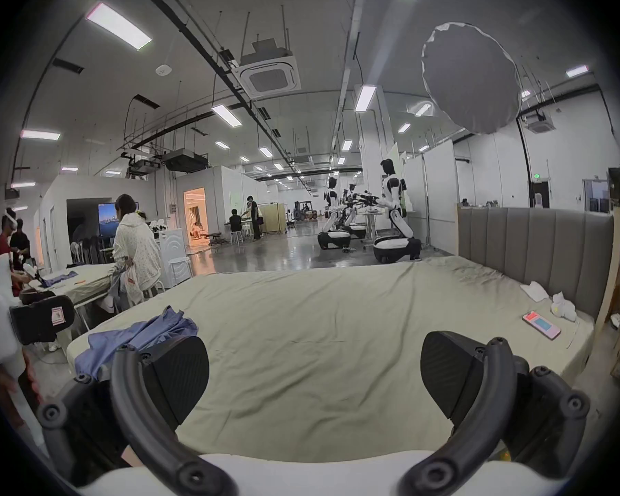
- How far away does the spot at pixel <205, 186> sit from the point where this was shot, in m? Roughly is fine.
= 6.9
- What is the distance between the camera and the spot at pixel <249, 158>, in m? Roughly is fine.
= 8.2
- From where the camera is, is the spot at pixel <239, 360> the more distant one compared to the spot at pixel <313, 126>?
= No.
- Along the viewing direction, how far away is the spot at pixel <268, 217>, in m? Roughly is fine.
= 8.1
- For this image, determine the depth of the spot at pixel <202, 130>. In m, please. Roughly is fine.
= 6.8
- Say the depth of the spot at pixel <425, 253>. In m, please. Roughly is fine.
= 3.0
